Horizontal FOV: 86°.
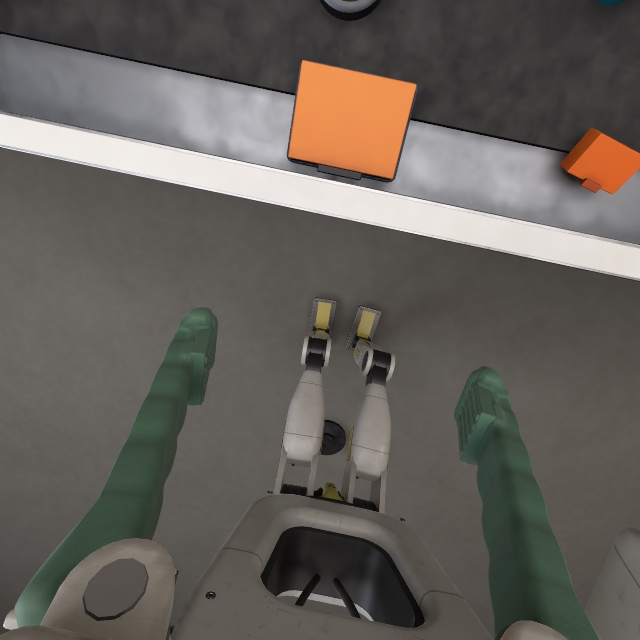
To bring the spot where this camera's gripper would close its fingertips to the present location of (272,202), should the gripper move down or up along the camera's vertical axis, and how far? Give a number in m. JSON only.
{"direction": "up", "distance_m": 0.194}

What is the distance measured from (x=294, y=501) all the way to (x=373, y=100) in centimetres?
72.6

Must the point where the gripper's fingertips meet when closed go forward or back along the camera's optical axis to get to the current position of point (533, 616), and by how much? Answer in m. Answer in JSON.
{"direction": "back", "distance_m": 0.105}

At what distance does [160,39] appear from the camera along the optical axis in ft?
1.751

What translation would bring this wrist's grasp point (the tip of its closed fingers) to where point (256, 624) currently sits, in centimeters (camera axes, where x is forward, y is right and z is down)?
(21.4, -8.2, 32.4)

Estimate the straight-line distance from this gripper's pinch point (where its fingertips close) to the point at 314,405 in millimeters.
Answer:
790

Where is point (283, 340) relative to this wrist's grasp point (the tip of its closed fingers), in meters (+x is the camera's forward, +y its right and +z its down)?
(1.485, -0.187, 0.077)

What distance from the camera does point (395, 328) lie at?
62.86 inches

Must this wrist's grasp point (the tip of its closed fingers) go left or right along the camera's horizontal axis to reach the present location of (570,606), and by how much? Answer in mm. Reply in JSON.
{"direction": "right", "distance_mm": 43}

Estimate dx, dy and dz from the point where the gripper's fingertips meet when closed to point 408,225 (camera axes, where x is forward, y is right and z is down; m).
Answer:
(0.306, 0.115, -0.156)

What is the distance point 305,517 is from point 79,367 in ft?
5.541

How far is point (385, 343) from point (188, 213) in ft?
3.479

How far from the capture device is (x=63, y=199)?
149.5 centimetres

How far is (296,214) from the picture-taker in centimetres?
144.7

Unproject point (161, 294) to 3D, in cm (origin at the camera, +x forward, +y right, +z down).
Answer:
(162.0, -75.2, -12.1)

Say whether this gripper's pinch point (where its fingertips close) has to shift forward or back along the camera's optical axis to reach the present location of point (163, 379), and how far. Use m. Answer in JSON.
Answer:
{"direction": "back", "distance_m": 0.058}

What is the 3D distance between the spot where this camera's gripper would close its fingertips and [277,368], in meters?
1.574

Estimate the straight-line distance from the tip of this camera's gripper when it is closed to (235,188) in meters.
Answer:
0.391

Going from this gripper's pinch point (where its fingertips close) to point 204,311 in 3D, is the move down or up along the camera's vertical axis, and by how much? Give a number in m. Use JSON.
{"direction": "up", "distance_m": 0.027}

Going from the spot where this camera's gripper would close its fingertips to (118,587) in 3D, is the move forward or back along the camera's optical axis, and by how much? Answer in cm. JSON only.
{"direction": "back", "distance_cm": 11.8}
